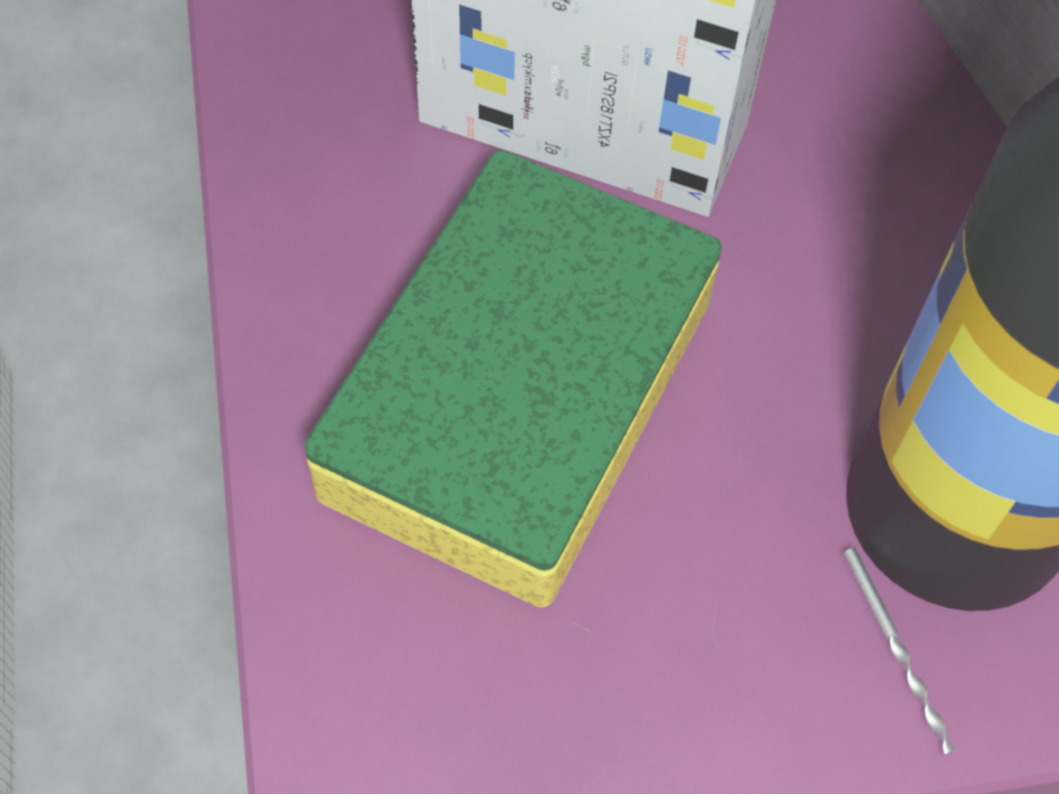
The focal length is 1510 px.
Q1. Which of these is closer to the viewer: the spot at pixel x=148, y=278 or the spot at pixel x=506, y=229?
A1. the spot at pixel x=506, y=229

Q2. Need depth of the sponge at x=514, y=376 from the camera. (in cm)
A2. about 38.3 cm

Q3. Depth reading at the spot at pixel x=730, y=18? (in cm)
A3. about 37.6 cm

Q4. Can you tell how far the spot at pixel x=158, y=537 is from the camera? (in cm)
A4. about 111.1 cm

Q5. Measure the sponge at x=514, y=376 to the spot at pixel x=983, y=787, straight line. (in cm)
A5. about 15.2 cm

